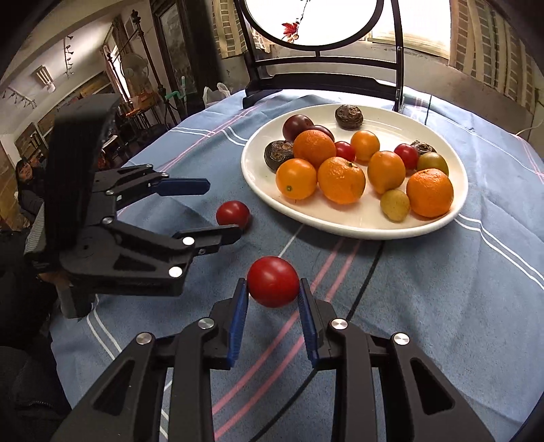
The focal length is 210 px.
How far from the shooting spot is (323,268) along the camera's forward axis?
15.7 centimetres

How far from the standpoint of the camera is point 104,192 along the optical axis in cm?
12.2

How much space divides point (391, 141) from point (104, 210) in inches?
12.67

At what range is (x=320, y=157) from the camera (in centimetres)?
17.8

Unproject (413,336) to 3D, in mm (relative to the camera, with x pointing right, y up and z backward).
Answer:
(93, -70, -103)

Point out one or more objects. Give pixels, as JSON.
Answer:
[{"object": "white plate", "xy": [360, 227]}]

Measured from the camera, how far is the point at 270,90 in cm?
47.4

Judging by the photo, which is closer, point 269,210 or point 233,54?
point 269,210

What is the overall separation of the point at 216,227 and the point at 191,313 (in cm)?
7.3

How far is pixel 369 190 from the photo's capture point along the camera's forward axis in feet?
0.616

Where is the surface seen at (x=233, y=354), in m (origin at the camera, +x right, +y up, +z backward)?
(-0.015, -0.045, -0.067)

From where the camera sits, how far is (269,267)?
4.47 inches

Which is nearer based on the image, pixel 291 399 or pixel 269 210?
pixel 291 399

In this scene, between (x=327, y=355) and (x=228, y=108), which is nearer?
(x=327, y=355)

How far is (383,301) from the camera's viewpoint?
0.420 feet

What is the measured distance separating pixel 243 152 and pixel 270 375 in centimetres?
20.9

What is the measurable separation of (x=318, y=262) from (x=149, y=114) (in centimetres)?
356.2

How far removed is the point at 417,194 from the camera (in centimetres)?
14.0
